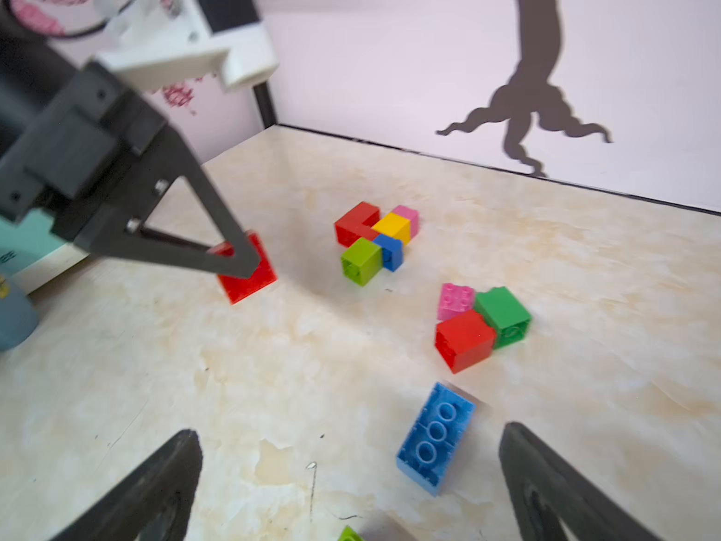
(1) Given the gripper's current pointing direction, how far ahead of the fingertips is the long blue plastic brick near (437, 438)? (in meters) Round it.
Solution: Roughly 0.09 meters.
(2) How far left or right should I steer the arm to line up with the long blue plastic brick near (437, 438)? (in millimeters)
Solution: 63 millimeters right, approximately.
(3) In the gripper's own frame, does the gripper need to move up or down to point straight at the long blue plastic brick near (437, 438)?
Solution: It's down.
